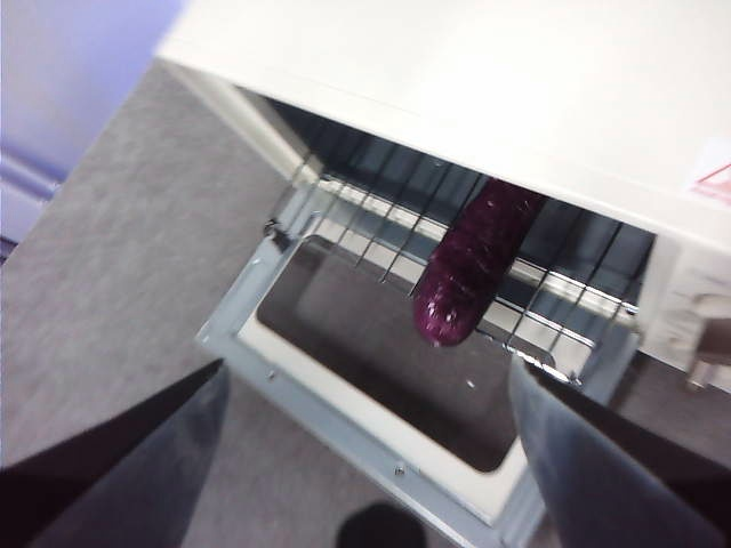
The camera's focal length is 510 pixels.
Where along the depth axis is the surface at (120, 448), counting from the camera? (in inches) 3.3 in
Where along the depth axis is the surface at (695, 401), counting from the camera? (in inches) 12.7 in
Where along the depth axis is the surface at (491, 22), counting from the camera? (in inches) 8.5 in
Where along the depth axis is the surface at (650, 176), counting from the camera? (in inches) 6.8 in
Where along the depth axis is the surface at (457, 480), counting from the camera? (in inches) 12.5 in
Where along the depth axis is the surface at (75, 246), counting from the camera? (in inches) 22.7 in
